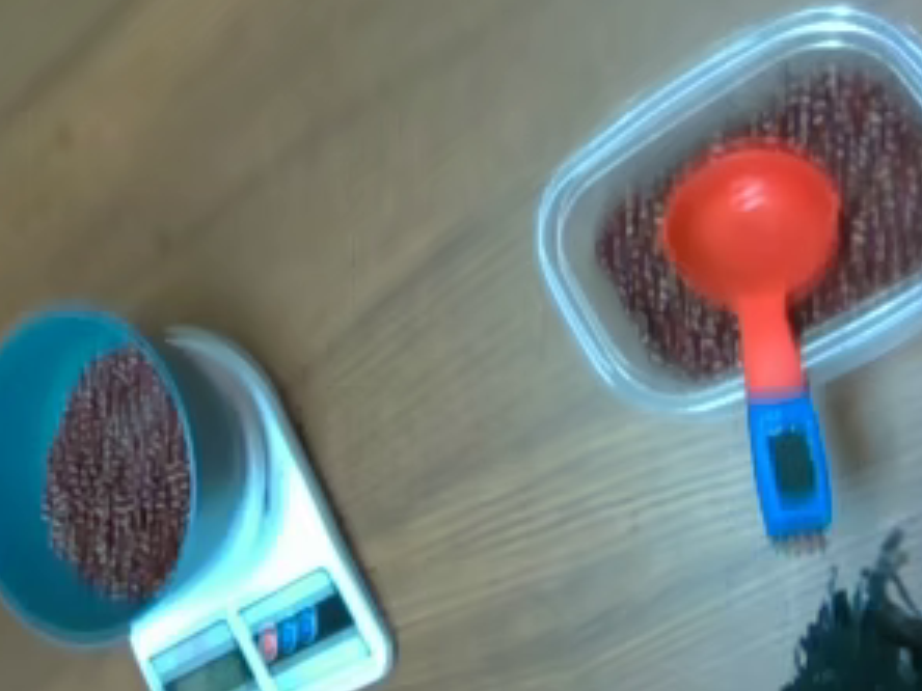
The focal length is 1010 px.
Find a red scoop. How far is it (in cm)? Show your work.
Pixel: (752, 206)
Opposite edges: (666, 247), (815, 282)
Span in the image = √((815 - 666)² + (282 - 247)²) = 153 px
Real span ≈ 5.6 cm
Distance = focal length × real span / span in the image = 1010 × 5.6 / 153 = 37.0 cm
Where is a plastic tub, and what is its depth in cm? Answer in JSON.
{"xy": [830, 35], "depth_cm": 36.6}
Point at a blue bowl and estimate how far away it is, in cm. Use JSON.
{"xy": [60, 337], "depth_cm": 54.5}
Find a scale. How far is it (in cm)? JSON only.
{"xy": [260, 642], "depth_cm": 54.1}
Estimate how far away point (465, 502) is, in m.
0.503
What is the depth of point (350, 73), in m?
0.557
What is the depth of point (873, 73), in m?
0.385
